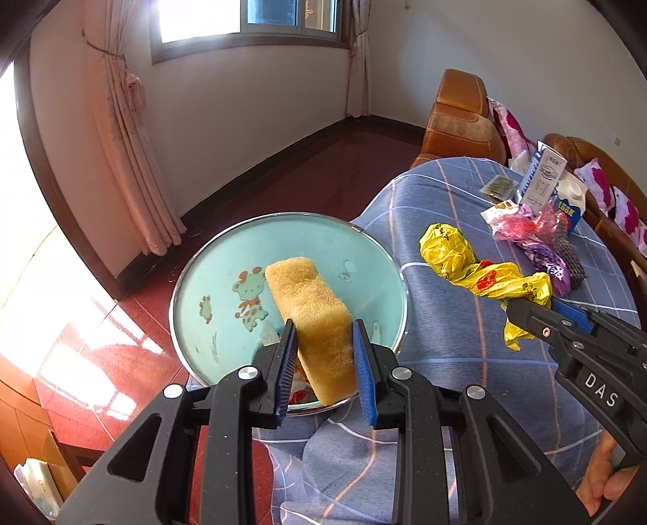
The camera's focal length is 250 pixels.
The spot at (369,93) has a depth from the camera of 204 cm.
Of the spot at (409,59) and the spot at (472,192), nearest the camera position is the spot at (472,192).
The spot at (156,273) sits 96 cm from the camera.
As the crow flies, the spot at (156,273) to the spot at (521,262) is 125 cm.
In this image, the depth of the spot at (521,262) is roughly 25 cm.
The nearer to the camera, of the spot at (382,93) and the spot at (523,221), is the spot at (523,221).
